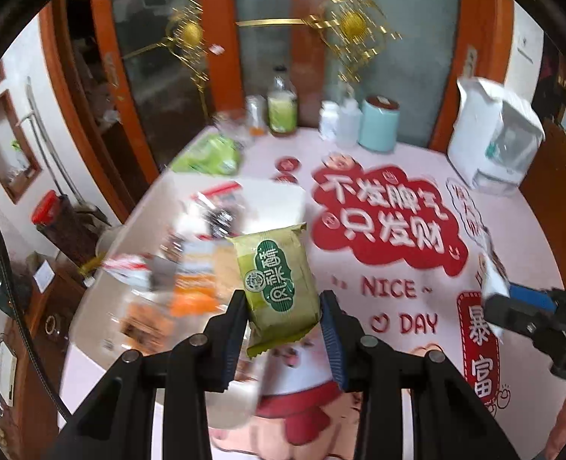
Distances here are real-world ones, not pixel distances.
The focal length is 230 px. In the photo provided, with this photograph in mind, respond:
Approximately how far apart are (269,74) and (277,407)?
733 mm

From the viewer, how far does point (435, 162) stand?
547mm

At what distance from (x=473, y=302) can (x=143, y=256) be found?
0.508 metres

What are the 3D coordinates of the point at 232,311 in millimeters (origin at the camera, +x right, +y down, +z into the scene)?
(-22, 36, 97)

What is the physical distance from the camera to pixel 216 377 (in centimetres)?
6.3

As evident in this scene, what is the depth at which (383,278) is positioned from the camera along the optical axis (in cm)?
32.8

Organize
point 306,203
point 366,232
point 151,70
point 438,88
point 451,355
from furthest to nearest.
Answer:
point 151,70 → point 438,88 → point 306,203 → point 366,232 → point 451,355

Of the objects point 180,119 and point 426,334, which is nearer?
point 426,334

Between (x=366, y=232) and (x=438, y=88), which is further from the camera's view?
(x=438, y=88)

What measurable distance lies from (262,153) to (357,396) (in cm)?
52.9

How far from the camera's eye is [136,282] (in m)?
0.237

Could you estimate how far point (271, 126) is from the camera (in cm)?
57.7

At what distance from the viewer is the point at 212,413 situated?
188 mm

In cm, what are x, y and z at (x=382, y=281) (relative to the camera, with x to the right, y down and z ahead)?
(15.2, 7.7, 32.5)

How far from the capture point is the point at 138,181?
3.808 feet

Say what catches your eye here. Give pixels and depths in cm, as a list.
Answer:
- crinkly green packet (277, 285): 11.6 cm

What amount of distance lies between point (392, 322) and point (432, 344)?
0.075 m

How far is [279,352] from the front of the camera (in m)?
0.264
